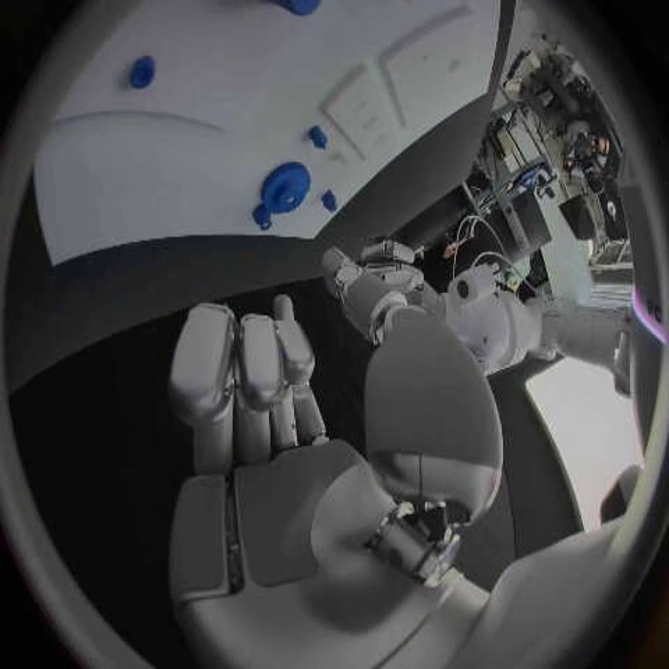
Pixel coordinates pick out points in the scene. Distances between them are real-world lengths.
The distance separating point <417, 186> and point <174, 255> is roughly 19.3 inches.
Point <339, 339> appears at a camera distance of 45.5 inches.
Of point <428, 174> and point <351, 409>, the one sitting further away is point <351, 409>.
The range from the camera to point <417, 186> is 14.6 inches.
